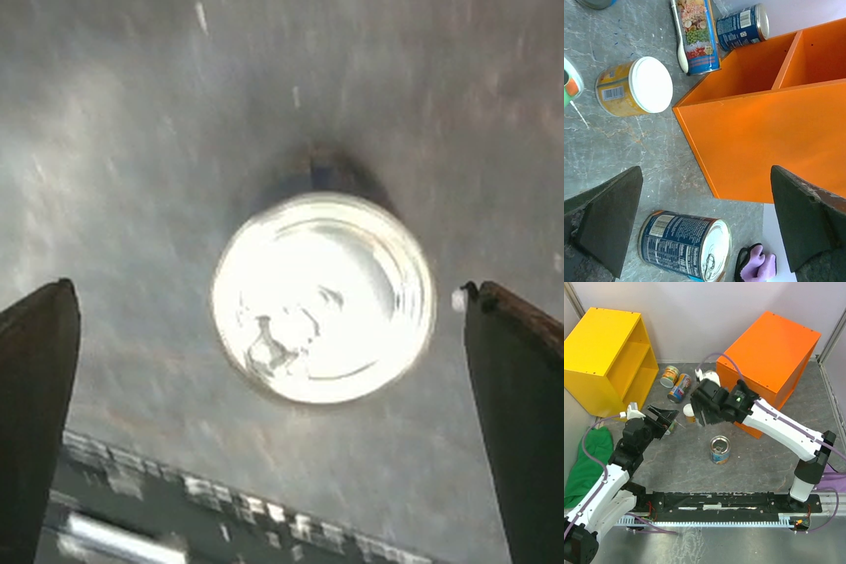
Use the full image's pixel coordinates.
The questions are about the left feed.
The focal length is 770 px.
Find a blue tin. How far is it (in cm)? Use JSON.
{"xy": [319, 301], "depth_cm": 29.3}
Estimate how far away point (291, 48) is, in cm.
37.5
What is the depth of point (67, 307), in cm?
14.1
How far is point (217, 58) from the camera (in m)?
0.377
